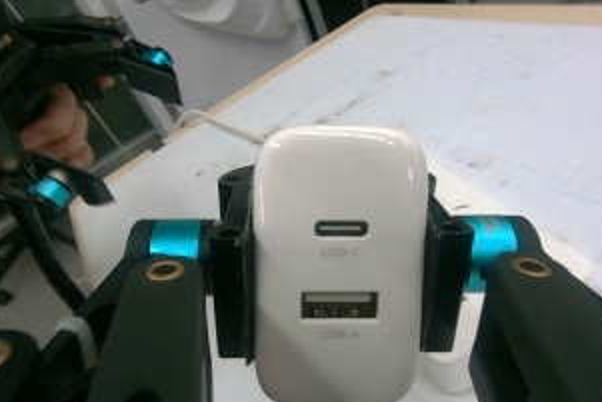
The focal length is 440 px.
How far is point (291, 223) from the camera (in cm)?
8.7
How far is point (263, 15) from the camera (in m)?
2.11
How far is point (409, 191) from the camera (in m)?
0.09
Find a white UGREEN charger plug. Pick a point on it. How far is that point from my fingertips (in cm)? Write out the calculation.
Where the fingertips would meet: at (321, 249), depth: about 11.2 cm
White UGREEN charger plug: at (339, 177), depth: about 8.6 cm
Forward = object depth - fingertip depth = 8.6 - 11.2 = -2.6 cm
Right of the fingertips: about 0.1 cm
Down from the fingertips: about -1.6 cm
Total distance = sqrt(forward^2 + right^2 + down^2) = sqrt((-2.6)^2 + 0.1^2 + (-1.6)^2) = 3.1 cm
